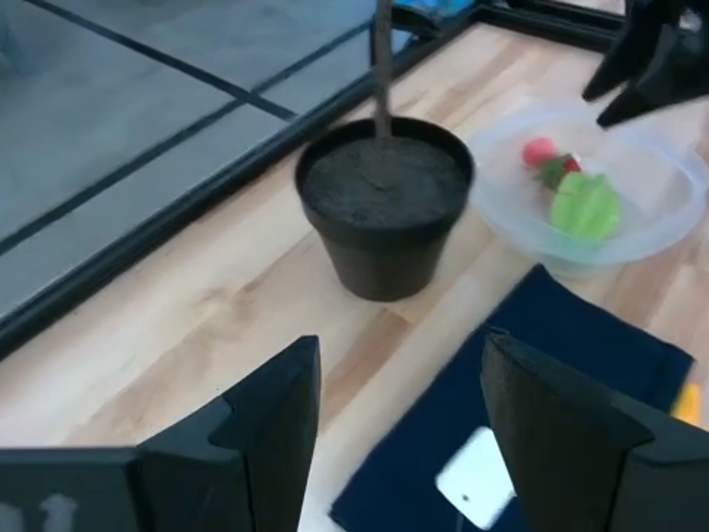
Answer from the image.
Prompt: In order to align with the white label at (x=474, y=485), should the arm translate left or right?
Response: Easy: right.

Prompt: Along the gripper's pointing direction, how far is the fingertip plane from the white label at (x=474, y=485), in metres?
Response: Estimated 0.116 m.

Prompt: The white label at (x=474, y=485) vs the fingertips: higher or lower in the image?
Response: The white label at (x=474, y=485) is lower in the image.

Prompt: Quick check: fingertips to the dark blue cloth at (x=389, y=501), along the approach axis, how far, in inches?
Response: Estimated 4.3 in.

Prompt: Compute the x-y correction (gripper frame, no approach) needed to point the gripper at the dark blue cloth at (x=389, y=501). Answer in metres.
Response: Move the gripper 0.010 m to the right and 0.156 m down.

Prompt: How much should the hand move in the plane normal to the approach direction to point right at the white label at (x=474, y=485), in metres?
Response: The alignment correction needed for the white label at (x=474, y=485) in the end effector's frame is 0.058 m to the right and 0.150 m down.

